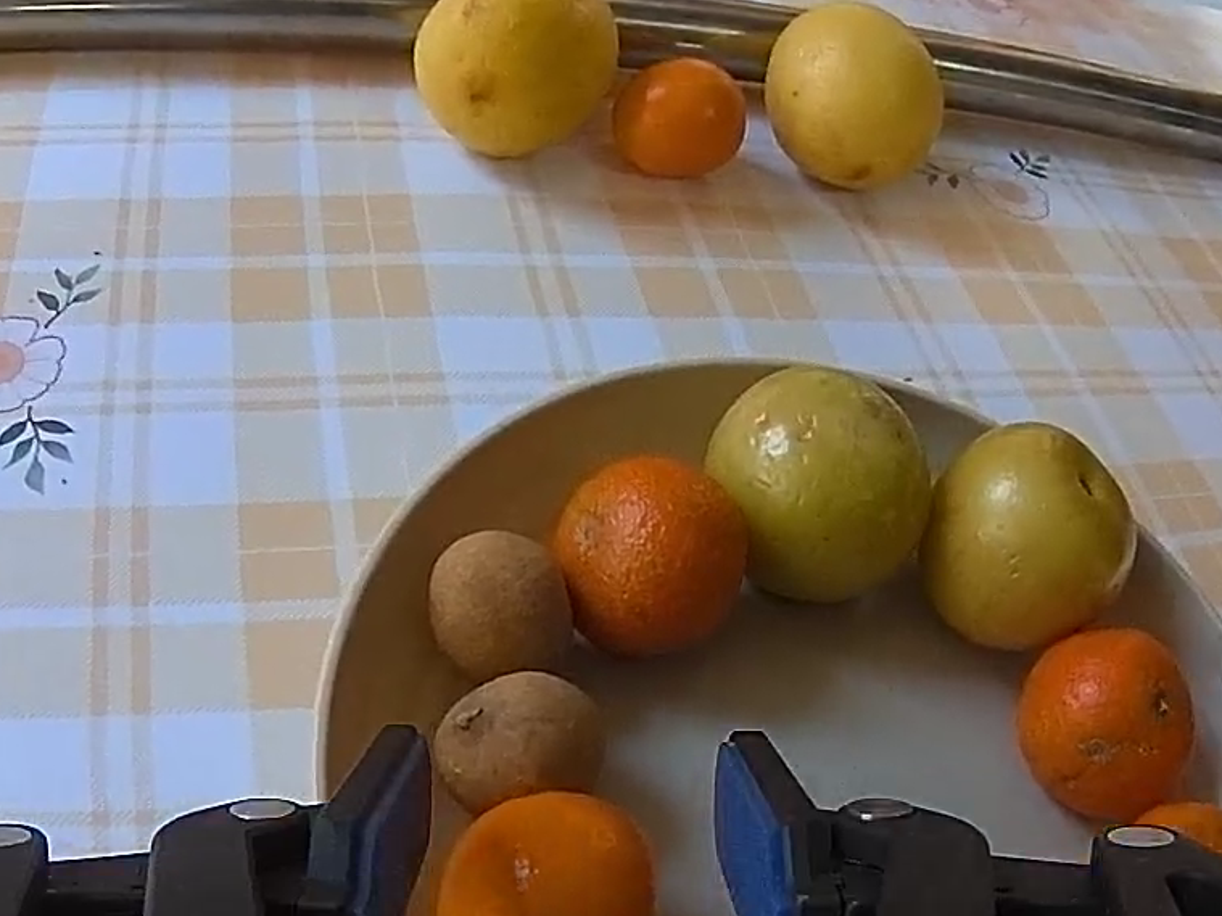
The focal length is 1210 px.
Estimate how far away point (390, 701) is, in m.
0.20
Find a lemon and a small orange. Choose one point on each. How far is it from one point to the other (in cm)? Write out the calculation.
Lemon: at (511, 61), depth: about 30.6 cm
Small orange: at (681, 119), depth: about 33.1 cm
Difference in the image plane: about 4.8 cm
Depth difference = 33.1 - 30.6 = 2.5 cm
Total distance = sqrt(difference in the image plane^2 + depth difference^2) = sqrt(4.8^2 + 2.5^2) = 5.4 cm
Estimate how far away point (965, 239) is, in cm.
36.4
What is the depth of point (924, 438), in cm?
26.3
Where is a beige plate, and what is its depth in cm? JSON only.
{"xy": [870, 693], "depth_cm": 23.8}
